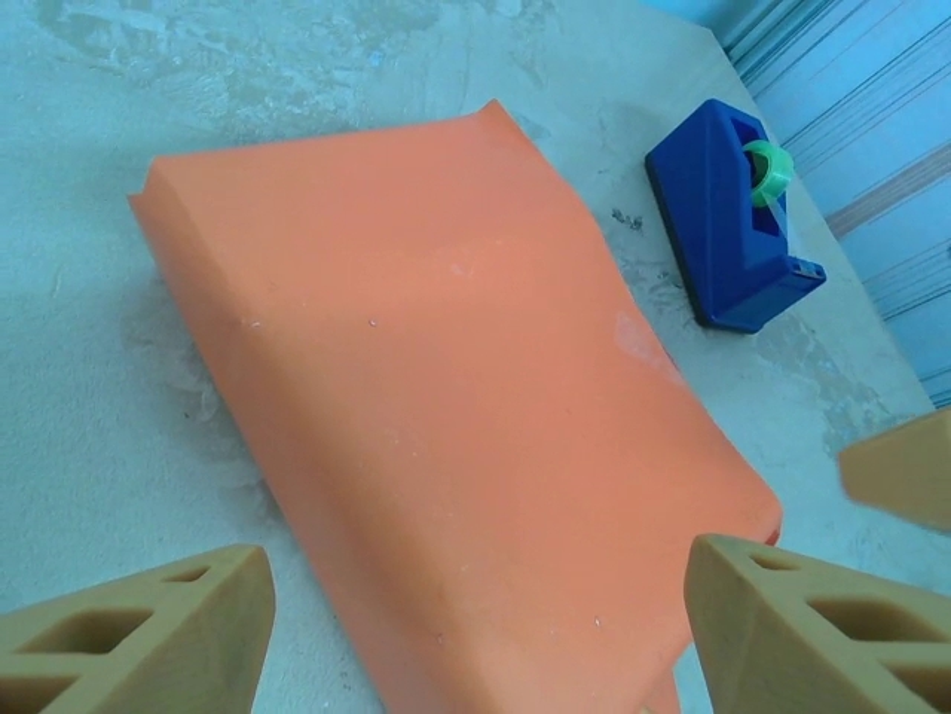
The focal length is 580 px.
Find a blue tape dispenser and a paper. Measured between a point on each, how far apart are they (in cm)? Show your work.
Blue tape dispenser: pixel (728, 216), depth: about 38.3 cm
Paper: pixel (462, 403), depth: about 17.8 cm
Gap in the image plane: about 20.4 cm
Depth gap = 38.3 - 17.8 = 20.5 cm
Straight-line distance = sqrt(gap in the image plane^2 + depth gap^2) = sqrt(20.4^2 + 20.5^2) = 28.9 cm
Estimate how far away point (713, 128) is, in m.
0.40
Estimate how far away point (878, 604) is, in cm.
7.0
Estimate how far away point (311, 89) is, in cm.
30.8
